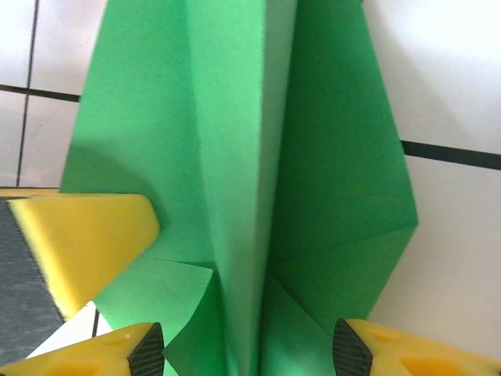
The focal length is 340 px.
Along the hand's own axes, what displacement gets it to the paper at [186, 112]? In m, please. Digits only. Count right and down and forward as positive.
-0.020, -0.052, 0.043
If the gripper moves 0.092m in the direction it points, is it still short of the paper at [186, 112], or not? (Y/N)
N.
